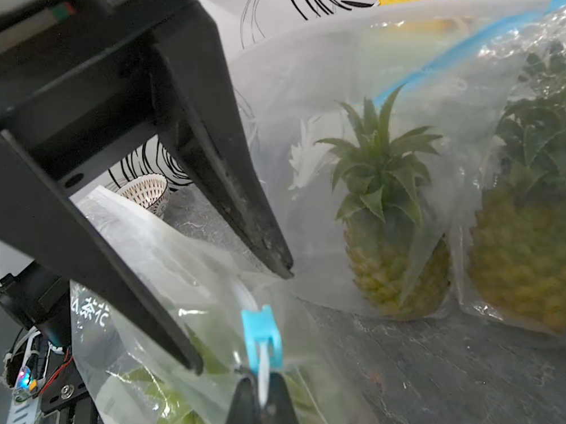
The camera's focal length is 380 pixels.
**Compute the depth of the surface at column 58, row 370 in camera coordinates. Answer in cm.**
Around 47.0 centimetres

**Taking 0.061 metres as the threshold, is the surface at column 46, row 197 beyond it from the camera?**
Yes

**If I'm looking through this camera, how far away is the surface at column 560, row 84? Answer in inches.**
Around 9.6 inches

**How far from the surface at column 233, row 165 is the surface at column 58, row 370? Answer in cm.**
Around 48.5 centimetres

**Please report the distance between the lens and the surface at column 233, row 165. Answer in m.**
Around 0.112 metres

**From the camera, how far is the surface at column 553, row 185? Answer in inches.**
Around 11.1 inches

